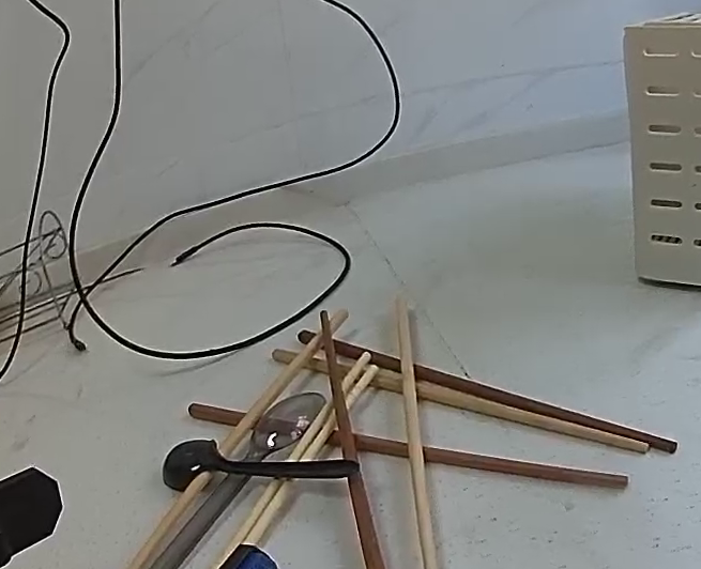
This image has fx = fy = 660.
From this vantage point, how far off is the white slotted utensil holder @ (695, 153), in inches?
13.3in
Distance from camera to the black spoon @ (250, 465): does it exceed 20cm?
yep
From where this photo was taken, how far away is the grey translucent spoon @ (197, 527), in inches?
11.3in
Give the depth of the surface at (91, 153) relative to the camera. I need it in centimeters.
62.7cm
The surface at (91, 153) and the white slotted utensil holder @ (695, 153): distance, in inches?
21.6in
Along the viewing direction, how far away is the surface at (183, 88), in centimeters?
62.4cm
